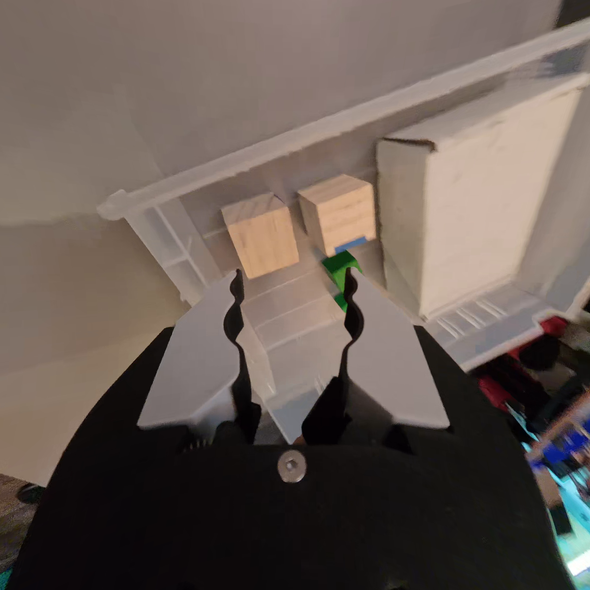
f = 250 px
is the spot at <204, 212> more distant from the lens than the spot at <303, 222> no
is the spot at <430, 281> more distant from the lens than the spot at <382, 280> no
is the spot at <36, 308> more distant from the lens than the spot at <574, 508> no
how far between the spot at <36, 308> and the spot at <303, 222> 20 centimetres
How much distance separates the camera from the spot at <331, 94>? 16 centimetres
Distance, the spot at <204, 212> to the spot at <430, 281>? 19 centimetres
